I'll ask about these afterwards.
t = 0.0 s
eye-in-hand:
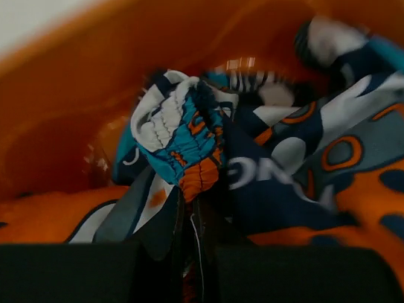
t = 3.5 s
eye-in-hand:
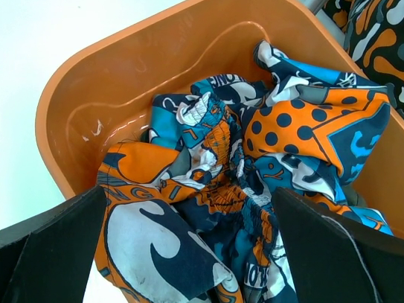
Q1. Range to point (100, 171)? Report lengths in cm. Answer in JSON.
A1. {"value_cm": 25.5}

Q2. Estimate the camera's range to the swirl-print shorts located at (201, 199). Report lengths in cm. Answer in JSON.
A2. {"value_cm": 29.0}

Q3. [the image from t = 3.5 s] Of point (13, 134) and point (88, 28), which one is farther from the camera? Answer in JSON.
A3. {"value": "point (88, 28)"}

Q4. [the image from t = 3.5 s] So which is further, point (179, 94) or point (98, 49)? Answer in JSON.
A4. {"value": "point (179, 94)"}

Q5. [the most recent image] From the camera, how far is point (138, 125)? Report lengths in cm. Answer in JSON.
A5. {"value_cm": 37.5}

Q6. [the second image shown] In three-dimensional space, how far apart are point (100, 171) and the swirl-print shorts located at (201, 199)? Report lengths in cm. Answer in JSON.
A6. {"value_cm": 10.0}

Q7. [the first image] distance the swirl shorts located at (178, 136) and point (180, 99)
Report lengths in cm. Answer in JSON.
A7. {"value_cm": 1.9}

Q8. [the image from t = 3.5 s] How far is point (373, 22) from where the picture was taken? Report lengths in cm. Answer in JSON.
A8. {"value_cm": 27.0}

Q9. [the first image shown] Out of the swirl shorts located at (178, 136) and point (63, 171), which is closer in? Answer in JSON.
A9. {"value": "swirl shorts located at (178, 136)"}

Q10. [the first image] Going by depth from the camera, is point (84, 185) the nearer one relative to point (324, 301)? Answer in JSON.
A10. {"value": false}

